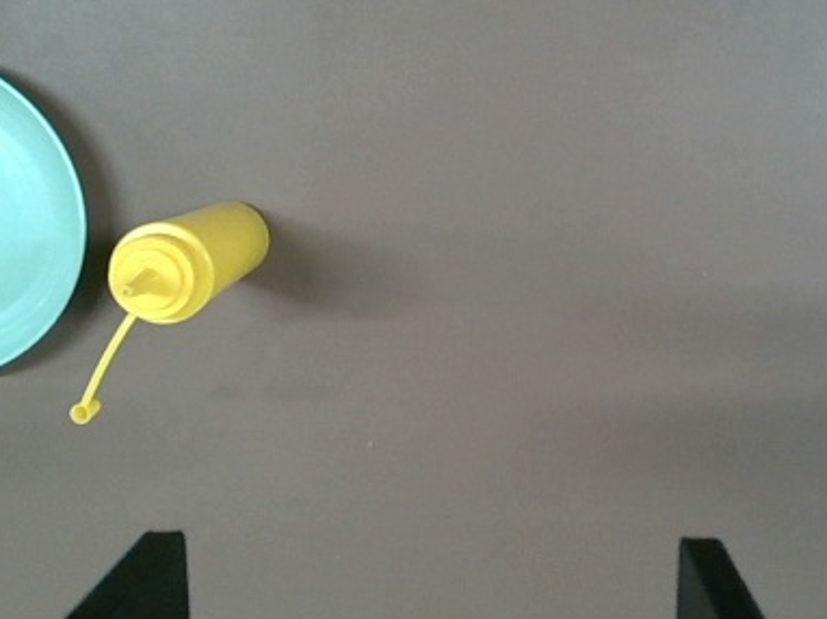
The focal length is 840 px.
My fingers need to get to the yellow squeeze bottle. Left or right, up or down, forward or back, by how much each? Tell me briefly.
Head 5.3 inches left, 1.1 inches up and 8.7 inches forward.

